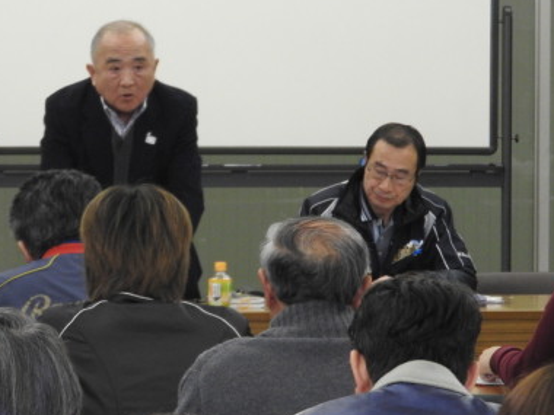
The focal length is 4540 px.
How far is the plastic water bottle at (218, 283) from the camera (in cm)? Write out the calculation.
Endpoints: (221, 260), (219, 306)
Actual size: about 12.2 cm
Apparent size = sqrt((221 - 219)^2 + (306 - 260)^2) = 46 px
Depth = focal length * actual size / apparent size = 4540 * 12.2 / 46 = 1204.1 cm
